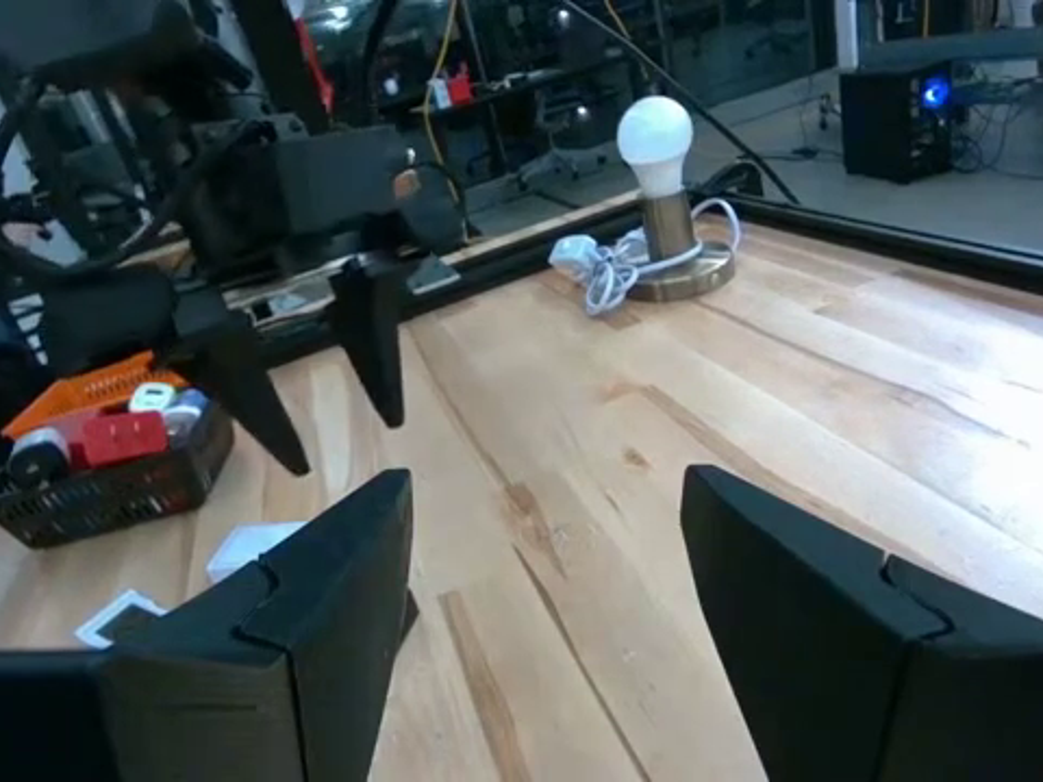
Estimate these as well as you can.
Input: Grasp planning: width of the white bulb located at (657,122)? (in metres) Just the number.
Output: 0.06
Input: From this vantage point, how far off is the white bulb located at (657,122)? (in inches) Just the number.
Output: 23
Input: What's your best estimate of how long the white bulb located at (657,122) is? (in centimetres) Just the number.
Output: 8
